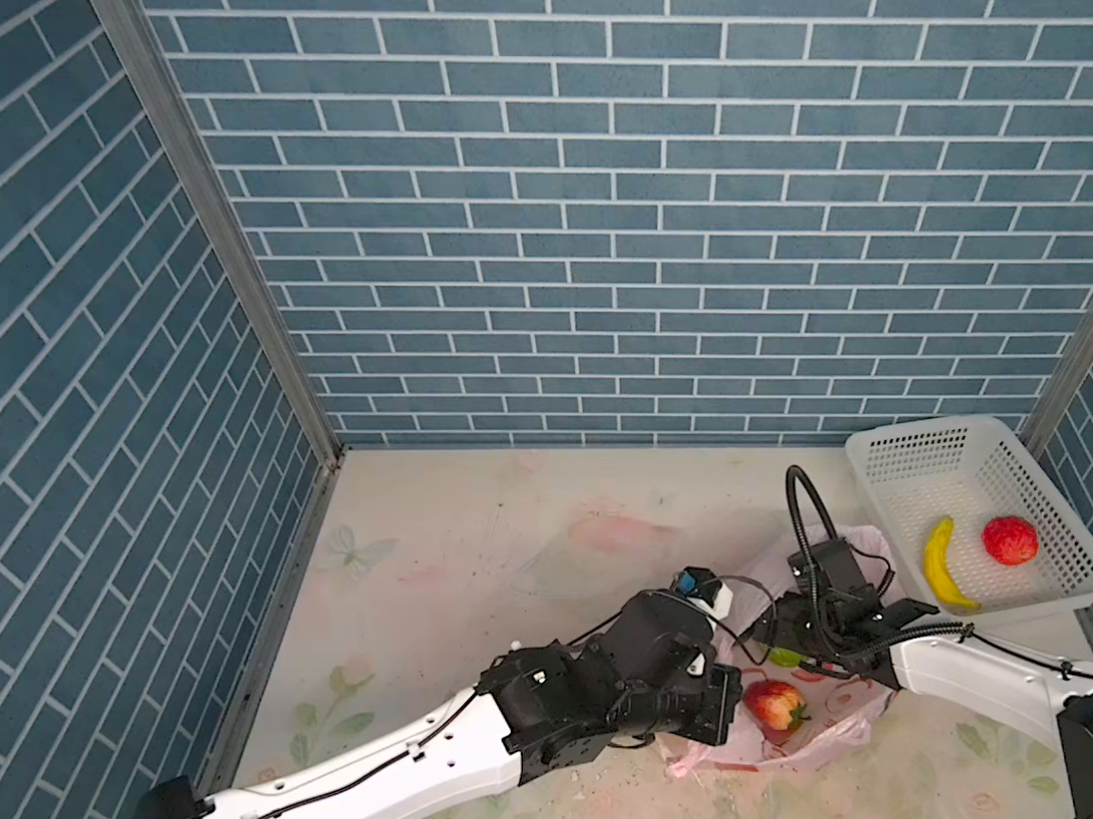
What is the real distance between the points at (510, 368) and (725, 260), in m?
0.38
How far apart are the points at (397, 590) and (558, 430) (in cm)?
37.9
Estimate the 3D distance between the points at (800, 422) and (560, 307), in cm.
44.8
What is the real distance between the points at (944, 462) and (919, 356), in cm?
17.7
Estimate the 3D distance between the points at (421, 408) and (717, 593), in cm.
74.8
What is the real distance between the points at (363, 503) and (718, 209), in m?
0.70
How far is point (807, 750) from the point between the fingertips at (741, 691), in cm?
9.0
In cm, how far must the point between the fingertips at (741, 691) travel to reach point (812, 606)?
11.0
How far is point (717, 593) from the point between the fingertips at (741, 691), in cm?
11.9
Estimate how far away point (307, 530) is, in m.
1.19
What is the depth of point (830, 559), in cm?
72.8
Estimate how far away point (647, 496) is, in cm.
118.1
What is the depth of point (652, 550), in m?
1.10
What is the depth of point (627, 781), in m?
0.88
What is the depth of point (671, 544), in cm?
110.8
